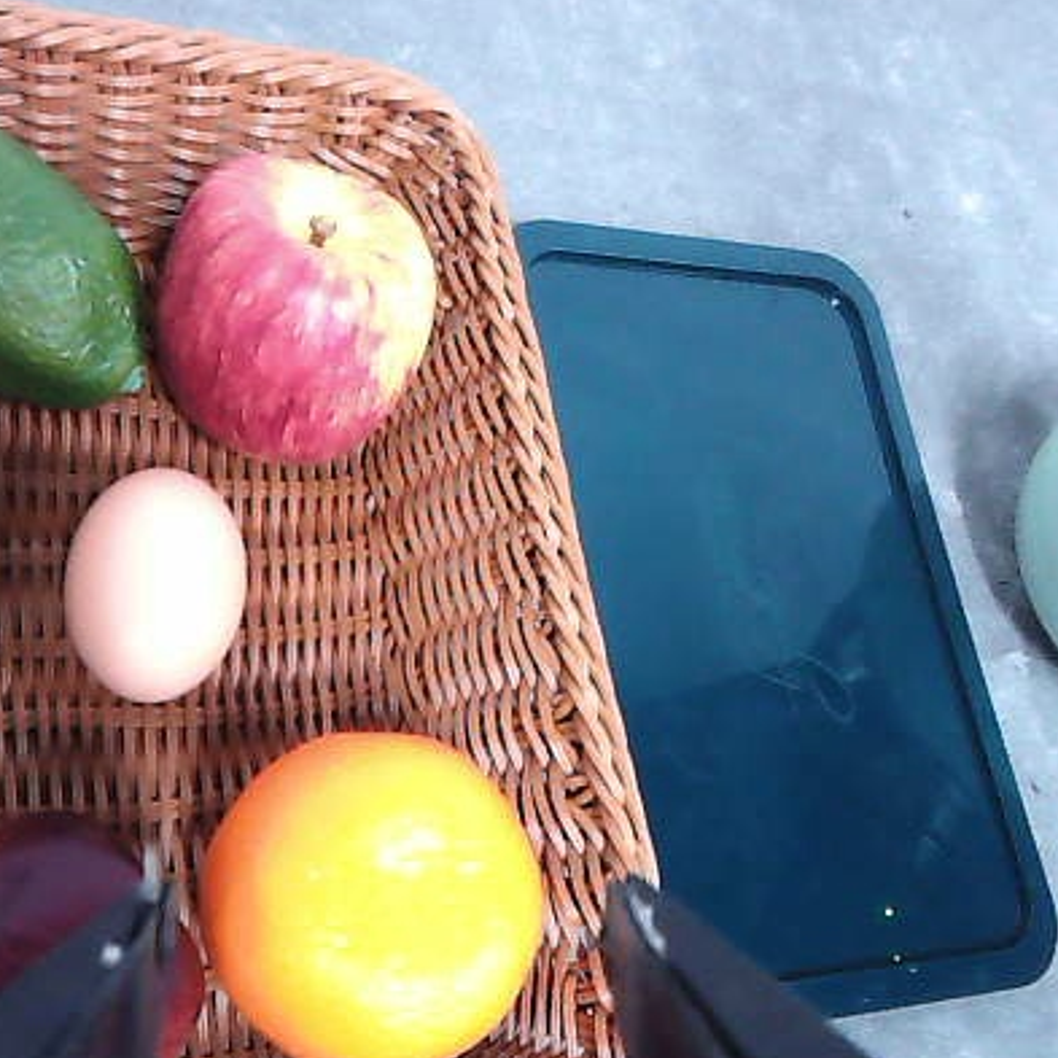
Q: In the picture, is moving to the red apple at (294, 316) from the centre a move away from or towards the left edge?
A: towards
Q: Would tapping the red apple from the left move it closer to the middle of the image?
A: yes
